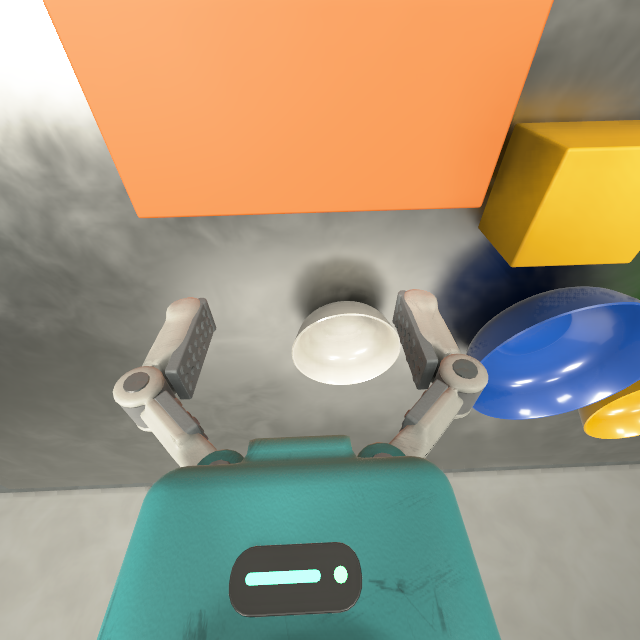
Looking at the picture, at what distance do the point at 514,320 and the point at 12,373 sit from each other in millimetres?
576

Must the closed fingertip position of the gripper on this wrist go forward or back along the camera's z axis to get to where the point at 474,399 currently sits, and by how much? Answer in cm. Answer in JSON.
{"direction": "back", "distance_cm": 3.2}

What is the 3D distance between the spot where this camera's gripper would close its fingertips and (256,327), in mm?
238

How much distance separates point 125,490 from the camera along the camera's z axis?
2.917 m

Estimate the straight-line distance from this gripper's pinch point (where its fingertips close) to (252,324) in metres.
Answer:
0.235

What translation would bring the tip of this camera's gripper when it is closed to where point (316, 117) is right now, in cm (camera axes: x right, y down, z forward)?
(0.4, -9.8, 3.8)

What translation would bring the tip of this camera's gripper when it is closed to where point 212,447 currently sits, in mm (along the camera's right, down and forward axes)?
(-20, 36, -43)

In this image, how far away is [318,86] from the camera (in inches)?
5.88

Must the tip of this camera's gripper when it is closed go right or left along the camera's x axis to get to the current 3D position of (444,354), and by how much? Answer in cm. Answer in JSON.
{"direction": "right", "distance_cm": 4.3}

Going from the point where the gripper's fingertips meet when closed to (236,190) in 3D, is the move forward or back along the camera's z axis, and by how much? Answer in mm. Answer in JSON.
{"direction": "forward", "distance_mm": 62}

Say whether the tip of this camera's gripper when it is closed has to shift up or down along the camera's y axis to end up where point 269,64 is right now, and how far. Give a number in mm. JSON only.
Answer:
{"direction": "up", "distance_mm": 113}

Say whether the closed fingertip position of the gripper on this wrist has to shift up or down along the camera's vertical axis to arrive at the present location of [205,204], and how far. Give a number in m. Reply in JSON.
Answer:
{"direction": "up", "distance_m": 0.065}

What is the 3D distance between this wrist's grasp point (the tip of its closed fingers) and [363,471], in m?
0.073

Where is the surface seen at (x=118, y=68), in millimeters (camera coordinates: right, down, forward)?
(-92, -115, 142)

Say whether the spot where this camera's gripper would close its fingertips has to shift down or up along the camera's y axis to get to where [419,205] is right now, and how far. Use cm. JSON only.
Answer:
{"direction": "up", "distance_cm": 6.6}

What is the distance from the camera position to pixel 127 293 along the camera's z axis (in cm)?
30.9

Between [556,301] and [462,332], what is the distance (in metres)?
0.105

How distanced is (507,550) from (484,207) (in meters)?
3.327

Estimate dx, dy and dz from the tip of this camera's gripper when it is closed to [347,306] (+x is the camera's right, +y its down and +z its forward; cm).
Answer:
(3.2, -0.8, 17.0)

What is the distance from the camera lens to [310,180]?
18.0 cm
